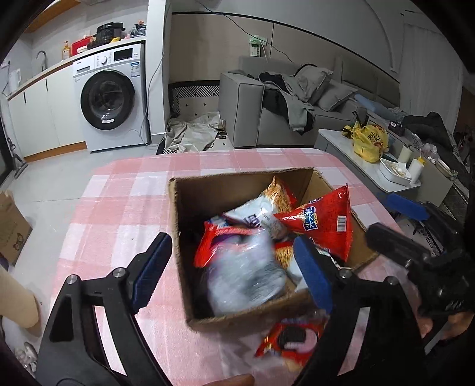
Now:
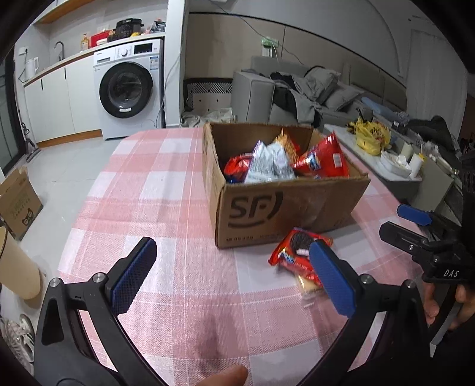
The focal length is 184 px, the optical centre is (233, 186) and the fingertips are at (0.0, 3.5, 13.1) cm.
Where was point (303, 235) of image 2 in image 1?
[293, 328]
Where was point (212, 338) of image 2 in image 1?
out of view
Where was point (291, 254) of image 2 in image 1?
[278, 349]
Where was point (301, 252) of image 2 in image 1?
[289, 346]
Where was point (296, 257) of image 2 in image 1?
[283, 351]
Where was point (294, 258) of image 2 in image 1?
[282, 353]
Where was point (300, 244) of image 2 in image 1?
[289, 338]
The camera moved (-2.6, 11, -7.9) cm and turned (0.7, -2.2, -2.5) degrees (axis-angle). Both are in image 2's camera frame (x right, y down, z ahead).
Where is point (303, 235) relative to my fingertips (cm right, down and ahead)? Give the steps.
In image 1: (293, 328)
Lens distortion: too large to triangulate
Depth ≈ 23.4 cm
Right of the camera ≈ 9.7 cm
Down from the camera ≈ 6.8 cm
From the fingertips = (right, down, depth) - fingertips = (9.7, 6.8, 23.4) - (0.0, 3.5, 13.1) = (9.7, 3.3, 10.3) cm
Is that point where the fingertips would close? no
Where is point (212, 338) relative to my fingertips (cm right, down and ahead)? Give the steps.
In image 1: out of view, so can't triangulate
Depth ≈ 15.7 cm
Right of the camera ≈ -2.5 cm
Down from the camera ≈ 17.4 cm
From the fingertips = (right, down, depth) - fingertips = (-2.5, 17.4, 15.7) - (0.0, 3.5, 13.1) = (-2.5, 13.9, 2.6) cm
Is that point where the fingertips would close? no
